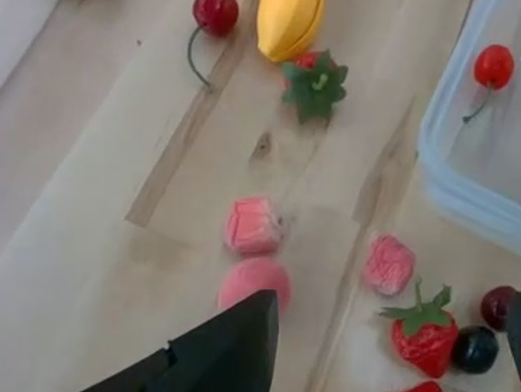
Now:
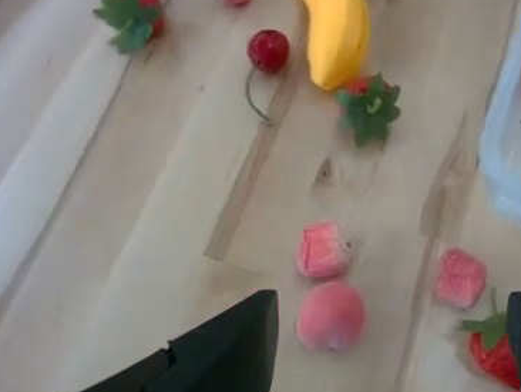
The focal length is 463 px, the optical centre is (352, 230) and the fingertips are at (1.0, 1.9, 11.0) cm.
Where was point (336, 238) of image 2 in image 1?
[268, 214]
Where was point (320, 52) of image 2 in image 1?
[271, 20]
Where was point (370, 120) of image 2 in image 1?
[315, 98]
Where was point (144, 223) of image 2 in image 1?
[61, 178]
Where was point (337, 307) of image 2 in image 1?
[262, 284]
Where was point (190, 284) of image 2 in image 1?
[106, 249]
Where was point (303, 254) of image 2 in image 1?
[232, 227]
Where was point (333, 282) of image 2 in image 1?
[260, 259]
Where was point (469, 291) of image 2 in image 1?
[395, 278]
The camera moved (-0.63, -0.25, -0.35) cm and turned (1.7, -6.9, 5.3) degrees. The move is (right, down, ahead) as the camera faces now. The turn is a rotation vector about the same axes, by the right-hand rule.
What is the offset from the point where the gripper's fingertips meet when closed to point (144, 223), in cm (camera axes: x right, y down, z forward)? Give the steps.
In image 1: (61, 178)
Lens distortion: small, but there's too little parallax to triangulate reliably
Estimated depth ~ 25.9 cm
Right of the camera = (x - centre x) * depth / focal length = (144 - 352) * 25.9 / 463 = -11.6 cm
Down from the camera = (y - centre y) * depth / focal length = (223 - 230) * 25.9 / 463 = -0.4 cm
From the fingertips = (right, down, depth) - fingertips = (-11.6, -0.4, 25.9) - (1.0, 1.9, 11.0) = (-12.6, -2.3, 14.9) cm
Between the fingers? no
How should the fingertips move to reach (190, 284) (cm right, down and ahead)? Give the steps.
In image 1: (106, 249)
Lens distortion: small
Corrected for the turn = (106, 249) rotated by (-1.7, 6.9, -5.3) degrees = (176, 280)
Disparity in x = 176 - 190 = -14 px
Pixels from centre = 176 - 352 = -176 px
Depth = (focal length * move right - pixels from centre * move ahead) / disparity = (463 * (-0.63) - (-176) * (-0.35)) / (-14) = (-291.69 - 61.6) / (-14) = -353.29 / (-14) = 25.2 cm
Right of the camera = (x - centre x) * depth / focal length = (190 - 352) * 25.2 / 463 = -8.8 cm
Down from the camera = (y - centre y) * depth / focal length = (284 - 230) * 25.2 / 463 = 2.9 cm
From the fingertips = (right, down, depth) - fingertips = (-8.8, 2.9, 25.2) - (1.0, 1.9, 11.0) = (-9.8, 1.0, 14.2) cm
Between the fingers? no
